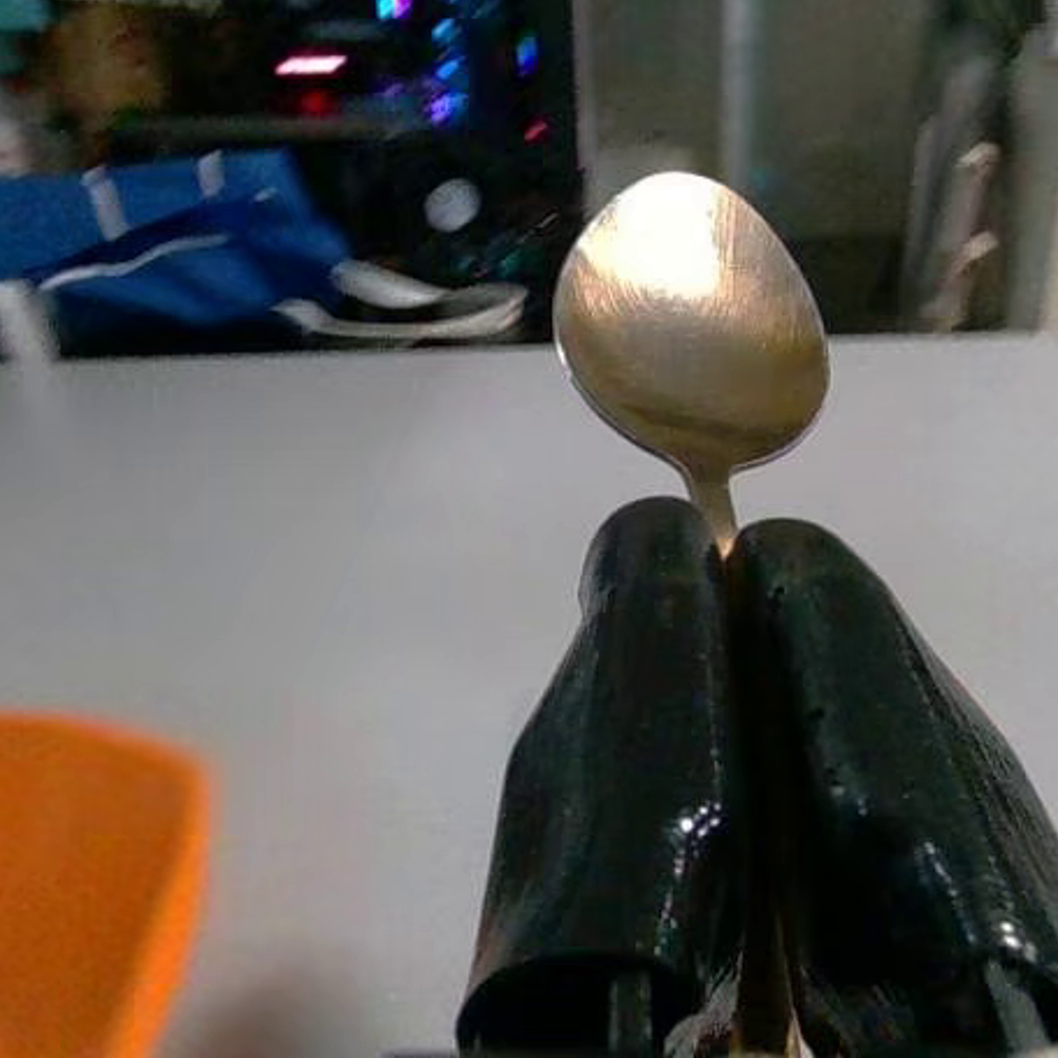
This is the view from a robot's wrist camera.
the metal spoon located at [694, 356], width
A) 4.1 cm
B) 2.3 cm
A
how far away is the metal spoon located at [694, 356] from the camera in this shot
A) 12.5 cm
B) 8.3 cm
A
